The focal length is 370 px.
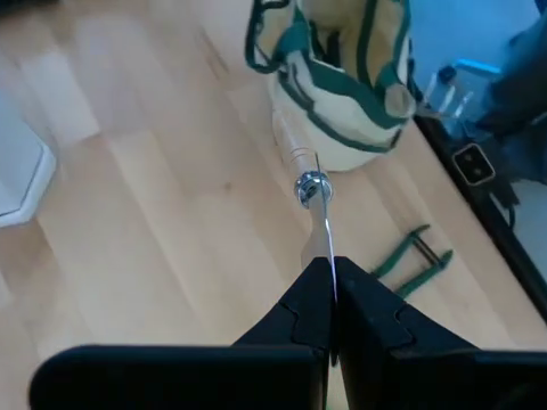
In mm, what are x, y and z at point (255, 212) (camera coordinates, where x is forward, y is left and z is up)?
(402, 19, -8)

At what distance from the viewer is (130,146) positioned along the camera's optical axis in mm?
407

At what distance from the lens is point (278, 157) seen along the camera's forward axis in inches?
16.47

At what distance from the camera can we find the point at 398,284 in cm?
39.4

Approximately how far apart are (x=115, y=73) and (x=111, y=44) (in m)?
0.037

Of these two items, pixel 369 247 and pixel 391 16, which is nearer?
pixel 391 16

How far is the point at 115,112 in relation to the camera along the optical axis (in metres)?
0.415

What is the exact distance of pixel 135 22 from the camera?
444mm

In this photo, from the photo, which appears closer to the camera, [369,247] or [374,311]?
[374,311]

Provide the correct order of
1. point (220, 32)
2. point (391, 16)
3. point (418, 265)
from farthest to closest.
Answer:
1. point (220, 32)
2. point (418, 265)
3. point (391, 16)

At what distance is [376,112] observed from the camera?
306mm

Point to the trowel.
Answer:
(308, 171)

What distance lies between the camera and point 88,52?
1.406 ft

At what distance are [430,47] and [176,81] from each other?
1383 mm

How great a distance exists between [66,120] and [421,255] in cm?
41.6

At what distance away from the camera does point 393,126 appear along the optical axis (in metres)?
0.319

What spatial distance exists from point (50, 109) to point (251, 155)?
0.220 m

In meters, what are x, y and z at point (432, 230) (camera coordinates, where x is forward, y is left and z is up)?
(0.415, -0.184, -0.030)
